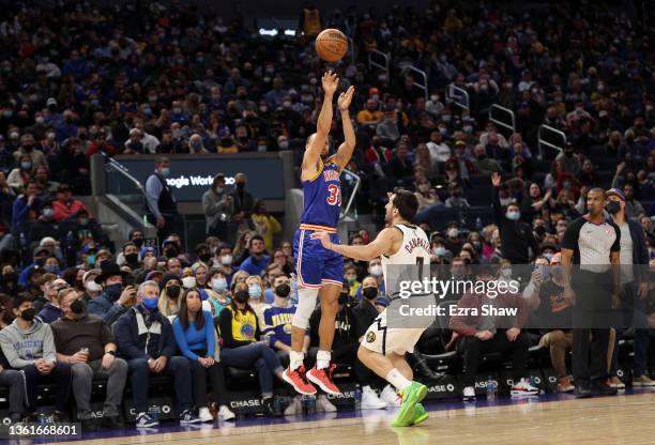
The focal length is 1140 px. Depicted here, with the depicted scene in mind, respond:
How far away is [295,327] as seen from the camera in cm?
1118

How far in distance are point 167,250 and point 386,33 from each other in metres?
14.3

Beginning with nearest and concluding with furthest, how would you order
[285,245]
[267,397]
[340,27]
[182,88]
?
[267,397], [285,245], [182,88], [340,27]

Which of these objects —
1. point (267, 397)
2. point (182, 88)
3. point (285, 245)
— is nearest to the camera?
point (267, 397)

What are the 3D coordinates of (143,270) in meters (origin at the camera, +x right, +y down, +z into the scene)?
(-2.43, 0.63, 15.12)

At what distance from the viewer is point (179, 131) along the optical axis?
21.4 meters

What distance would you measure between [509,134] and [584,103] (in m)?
2.37

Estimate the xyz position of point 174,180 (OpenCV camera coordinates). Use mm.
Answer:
(-2692, -746, 20203)

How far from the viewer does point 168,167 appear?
19797mm

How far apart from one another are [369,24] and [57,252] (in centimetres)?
1459

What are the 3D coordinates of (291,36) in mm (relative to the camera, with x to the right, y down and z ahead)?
(-889, -4604, 28375)

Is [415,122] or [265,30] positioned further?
[265,30]

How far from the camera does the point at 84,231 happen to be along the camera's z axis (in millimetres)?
17406

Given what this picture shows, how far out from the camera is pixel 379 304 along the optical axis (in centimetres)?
1469

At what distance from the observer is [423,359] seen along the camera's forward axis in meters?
13.9

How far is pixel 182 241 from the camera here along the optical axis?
1858 cm

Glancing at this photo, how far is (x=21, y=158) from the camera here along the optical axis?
62.1 ft

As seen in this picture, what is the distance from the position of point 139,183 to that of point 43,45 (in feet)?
21.5

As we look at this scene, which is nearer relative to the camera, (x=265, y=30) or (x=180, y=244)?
(x=180, y=244)

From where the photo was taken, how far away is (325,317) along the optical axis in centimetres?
1114

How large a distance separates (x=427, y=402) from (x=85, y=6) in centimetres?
1572

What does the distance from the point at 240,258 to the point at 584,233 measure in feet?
18.2

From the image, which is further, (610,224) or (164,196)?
(164,196)
